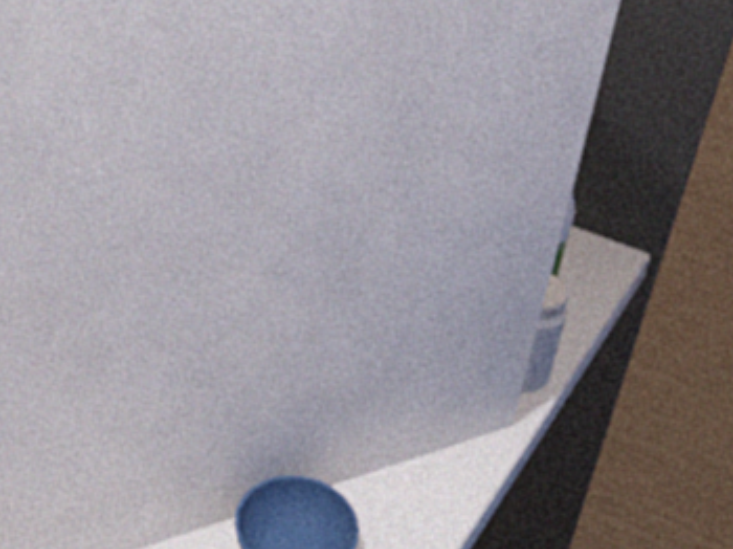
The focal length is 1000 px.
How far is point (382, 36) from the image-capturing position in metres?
0.563

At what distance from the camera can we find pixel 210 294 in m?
0.607

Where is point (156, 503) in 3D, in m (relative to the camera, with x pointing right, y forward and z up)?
(-0.144, 0.689, -0.157)

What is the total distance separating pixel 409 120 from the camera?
61.0cm

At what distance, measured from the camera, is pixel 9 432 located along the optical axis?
587mm

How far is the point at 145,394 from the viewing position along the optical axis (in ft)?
2.056

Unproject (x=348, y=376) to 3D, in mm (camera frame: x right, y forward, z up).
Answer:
(-13, 716, -71)

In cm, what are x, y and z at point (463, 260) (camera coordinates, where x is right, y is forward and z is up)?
(6.7, 70.9, 1.0)

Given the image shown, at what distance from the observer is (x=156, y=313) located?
1.946ft

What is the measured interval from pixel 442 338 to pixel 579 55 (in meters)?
0.223

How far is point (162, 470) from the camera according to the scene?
0.673 meters

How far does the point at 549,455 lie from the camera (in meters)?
1.294

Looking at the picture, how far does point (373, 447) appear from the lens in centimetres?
77.7

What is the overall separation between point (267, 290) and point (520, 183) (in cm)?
19.2
